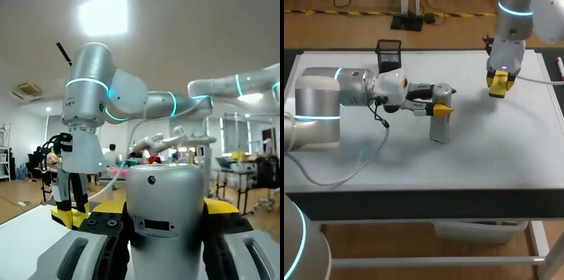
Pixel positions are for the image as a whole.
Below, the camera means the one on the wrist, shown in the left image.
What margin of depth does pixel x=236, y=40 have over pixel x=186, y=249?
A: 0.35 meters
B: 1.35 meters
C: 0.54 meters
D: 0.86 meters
B
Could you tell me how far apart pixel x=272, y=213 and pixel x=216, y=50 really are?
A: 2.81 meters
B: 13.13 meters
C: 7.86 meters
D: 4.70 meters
A
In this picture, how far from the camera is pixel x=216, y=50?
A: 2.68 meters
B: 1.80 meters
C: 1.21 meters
B
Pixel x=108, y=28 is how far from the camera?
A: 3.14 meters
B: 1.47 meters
B
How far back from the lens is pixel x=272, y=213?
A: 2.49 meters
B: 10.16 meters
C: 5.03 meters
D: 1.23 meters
D
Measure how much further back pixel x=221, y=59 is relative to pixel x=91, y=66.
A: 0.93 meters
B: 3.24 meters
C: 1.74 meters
C
